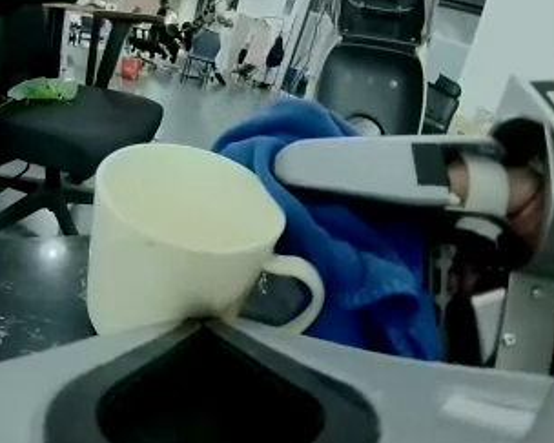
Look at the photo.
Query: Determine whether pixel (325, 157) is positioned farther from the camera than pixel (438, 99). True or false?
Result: false
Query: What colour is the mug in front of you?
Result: The mug is a pale cream or off-white colour.
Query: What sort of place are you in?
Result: I'm indoors, in what looks like an office or lab with chairs and a shiny floor.
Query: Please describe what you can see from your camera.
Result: A pale mug with a handle stands on a dark surface just beyond my gripper, and a blue cloth is beside it with a light grey mechanical part in front of the cloth. A black office chair with something green on its seat is to the left. Behind them is a room with a shiny floor, more chairs and some other furniture.
